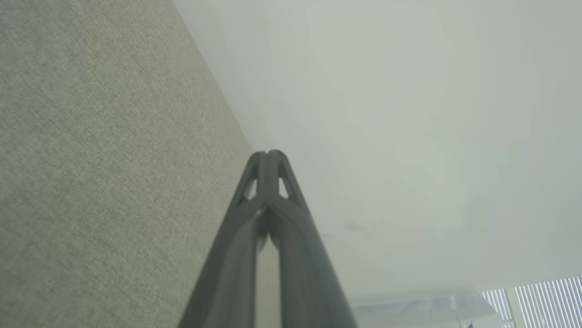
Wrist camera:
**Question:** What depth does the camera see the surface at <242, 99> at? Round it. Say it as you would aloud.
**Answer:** sixty-six centimetres

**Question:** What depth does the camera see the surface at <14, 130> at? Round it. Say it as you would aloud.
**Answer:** fourteen centimetres

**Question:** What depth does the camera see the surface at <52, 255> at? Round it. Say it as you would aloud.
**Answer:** fifteen centimetres

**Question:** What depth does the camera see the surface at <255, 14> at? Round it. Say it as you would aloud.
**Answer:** fifty-four centimetres

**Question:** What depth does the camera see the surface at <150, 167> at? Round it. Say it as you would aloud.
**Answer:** twenty-two centimetres

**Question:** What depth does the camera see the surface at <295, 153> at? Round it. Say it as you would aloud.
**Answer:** seventy-four centimetres

